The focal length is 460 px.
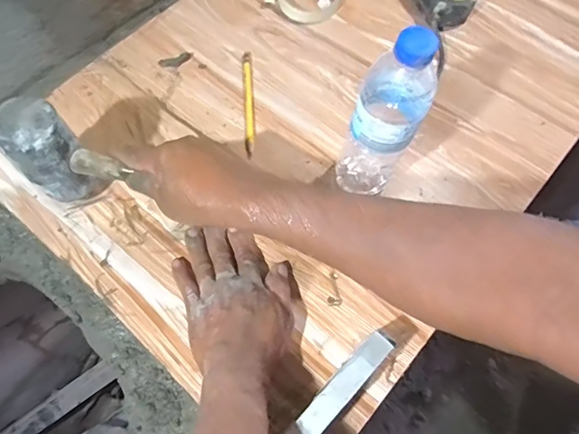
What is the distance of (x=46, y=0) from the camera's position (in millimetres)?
526

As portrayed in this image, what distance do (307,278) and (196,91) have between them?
292 mm

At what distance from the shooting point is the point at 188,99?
1.969 feet

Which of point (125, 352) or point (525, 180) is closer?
point (125, 352)

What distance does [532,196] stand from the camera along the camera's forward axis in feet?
1.865

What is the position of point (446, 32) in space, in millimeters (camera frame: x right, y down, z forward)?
(223, -263, 681)

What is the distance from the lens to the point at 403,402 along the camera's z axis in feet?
4.395

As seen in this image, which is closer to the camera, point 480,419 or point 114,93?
point 114,93

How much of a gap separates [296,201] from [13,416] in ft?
3.877

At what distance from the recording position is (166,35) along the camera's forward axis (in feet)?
2.136

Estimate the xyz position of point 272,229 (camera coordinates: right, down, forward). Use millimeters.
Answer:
(-14, 10, 366)

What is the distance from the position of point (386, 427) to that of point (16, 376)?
38.86 inches

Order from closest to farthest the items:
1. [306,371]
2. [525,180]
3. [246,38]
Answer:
[306,371] < [525,180] < [246,38]

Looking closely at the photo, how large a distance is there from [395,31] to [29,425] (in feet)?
4.019

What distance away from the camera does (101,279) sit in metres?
0.485

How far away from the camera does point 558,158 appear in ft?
1.965

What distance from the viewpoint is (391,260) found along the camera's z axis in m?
0.324

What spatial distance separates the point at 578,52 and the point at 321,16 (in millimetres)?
368

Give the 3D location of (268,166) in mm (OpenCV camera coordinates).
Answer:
(-27, -62, 563)

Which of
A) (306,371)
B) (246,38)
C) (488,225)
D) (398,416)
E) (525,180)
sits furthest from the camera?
(398,416)

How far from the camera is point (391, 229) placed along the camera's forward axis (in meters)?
0.321

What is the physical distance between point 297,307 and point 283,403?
97 mm

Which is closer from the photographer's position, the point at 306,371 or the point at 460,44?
the point at 306,371
